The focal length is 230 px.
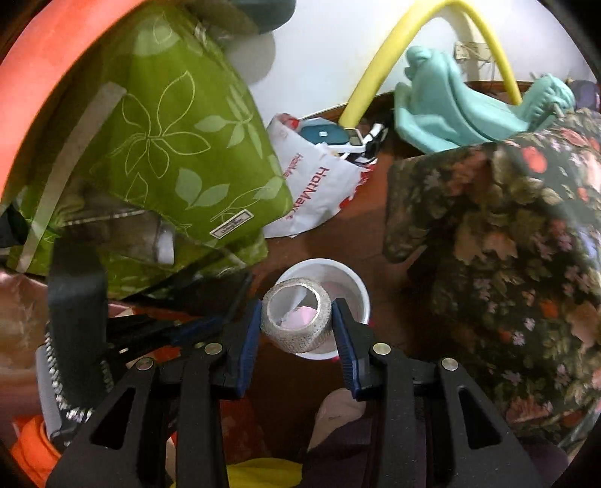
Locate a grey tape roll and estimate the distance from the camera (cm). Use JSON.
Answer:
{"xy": [297, 330], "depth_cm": 10.6}

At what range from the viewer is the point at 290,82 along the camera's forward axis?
21.91 inches

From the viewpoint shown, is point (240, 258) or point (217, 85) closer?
point (217, 85)

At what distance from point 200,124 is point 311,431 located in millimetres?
706

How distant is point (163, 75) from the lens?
0.109 meters

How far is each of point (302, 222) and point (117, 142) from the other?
20.59 inches

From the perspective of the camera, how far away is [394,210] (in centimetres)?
31.5

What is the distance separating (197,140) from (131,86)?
0.080m

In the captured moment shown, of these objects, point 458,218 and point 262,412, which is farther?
point 262,412

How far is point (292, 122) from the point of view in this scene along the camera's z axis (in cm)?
53.0

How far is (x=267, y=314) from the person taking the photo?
0.115 m

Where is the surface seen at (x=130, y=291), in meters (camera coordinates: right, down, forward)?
(-0.326, 0.086, 0.376)

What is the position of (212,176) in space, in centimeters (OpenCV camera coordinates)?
(-8.0, -7.1, 21.3)

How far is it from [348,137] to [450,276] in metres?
0.545

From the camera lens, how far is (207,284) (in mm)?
714

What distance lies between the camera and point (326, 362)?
0.550 meters

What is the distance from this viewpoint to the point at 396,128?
54.8 centimetres

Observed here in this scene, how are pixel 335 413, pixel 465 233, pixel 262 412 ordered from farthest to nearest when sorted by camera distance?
1. pixel 262 412
2. pixel 335 413
3. pixel 465 233
